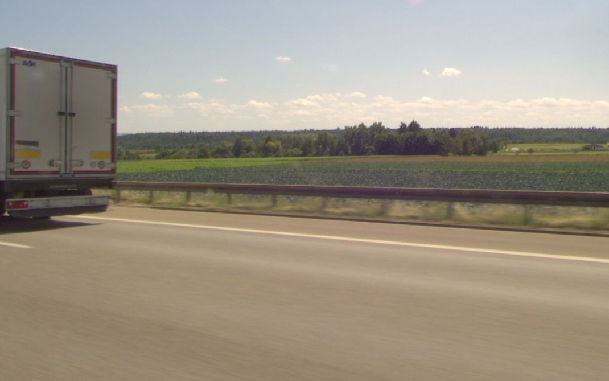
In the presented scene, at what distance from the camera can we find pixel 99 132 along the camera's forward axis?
45.4ft

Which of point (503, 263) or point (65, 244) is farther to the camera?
point (65, 244)

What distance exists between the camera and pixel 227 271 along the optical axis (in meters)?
8.36

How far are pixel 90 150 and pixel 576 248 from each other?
426 inches

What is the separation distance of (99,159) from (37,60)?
8.02 feet

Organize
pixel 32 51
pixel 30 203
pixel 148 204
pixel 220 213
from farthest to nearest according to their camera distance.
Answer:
pixel 148 204 > pixel 220 213 > pixel 30 203 > pixel 32 51

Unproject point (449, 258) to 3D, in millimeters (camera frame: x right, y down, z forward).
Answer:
(2394, 1074, 9026)

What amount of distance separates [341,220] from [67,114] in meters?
6.84

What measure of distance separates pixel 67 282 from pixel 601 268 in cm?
739

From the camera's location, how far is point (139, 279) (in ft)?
26.0

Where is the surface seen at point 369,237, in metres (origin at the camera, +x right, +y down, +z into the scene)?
(1.40, 0.95, 11.73)

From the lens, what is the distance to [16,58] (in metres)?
13.3

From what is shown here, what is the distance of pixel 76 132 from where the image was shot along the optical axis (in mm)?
13464

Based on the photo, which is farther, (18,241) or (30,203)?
(30,203)

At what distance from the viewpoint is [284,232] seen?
12.9 meters

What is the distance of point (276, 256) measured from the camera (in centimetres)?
949

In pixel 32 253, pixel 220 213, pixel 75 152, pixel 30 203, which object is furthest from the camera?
pixel 220 213

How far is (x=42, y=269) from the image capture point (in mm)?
8895

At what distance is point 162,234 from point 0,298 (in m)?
5.92

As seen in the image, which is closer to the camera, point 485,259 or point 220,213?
point 485,259

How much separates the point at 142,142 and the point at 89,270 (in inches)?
258

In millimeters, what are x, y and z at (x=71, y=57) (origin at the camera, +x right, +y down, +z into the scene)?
(-5163, -2891, 13298)

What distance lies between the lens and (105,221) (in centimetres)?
1613
